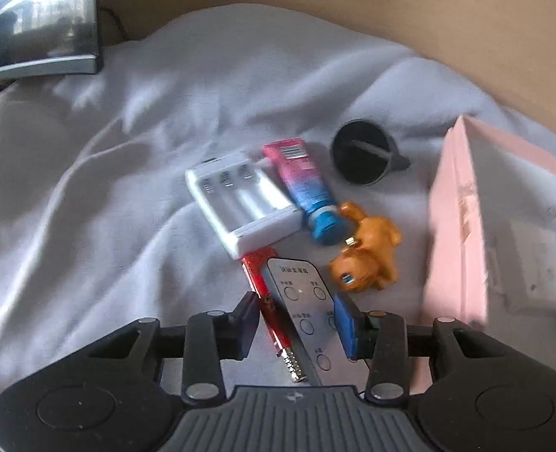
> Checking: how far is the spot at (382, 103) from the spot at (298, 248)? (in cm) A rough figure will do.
15cm
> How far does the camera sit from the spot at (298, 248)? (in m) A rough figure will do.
0.20m
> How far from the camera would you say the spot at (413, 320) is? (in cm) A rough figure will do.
17cm
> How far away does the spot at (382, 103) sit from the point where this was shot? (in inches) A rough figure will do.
9in
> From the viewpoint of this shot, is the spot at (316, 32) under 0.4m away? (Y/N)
Y
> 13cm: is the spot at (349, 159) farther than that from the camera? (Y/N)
Y
